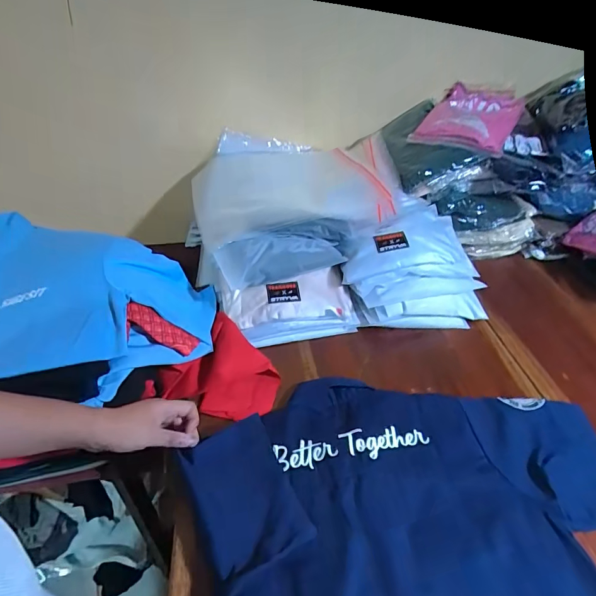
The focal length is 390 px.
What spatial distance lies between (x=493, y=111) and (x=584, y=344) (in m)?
0.571

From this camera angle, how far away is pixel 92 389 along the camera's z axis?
50.7cm

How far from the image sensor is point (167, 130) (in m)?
0.708

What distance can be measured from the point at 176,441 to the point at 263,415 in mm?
147

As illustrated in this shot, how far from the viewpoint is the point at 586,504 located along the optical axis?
0.501 m

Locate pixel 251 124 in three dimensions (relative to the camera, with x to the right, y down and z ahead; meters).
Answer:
(-0.102, -0.381, 0.852)

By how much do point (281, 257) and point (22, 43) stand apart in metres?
0.515

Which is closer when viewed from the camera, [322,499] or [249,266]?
[322,499]

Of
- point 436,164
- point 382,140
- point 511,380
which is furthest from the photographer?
point 382,140

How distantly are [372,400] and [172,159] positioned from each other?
66.0 cm

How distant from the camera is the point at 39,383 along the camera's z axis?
19.31 inches

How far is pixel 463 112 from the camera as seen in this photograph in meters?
0.926

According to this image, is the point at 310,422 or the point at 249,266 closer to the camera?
the point at 310,422

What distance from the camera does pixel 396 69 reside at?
1117 mm

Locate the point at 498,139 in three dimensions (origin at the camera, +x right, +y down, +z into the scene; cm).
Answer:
(41.3, -32.7, 80.2)

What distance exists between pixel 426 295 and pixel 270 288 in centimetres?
29.4

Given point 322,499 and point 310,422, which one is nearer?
point 322,499

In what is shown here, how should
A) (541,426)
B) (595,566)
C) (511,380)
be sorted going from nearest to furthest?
(595,566)
(541,426)
(511,380)

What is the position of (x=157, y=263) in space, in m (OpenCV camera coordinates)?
(-0.256, -0.064, 0.706)

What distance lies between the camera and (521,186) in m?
0.791

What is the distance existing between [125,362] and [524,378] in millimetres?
653

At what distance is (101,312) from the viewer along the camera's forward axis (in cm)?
55.1

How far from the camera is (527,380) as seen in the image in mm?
679
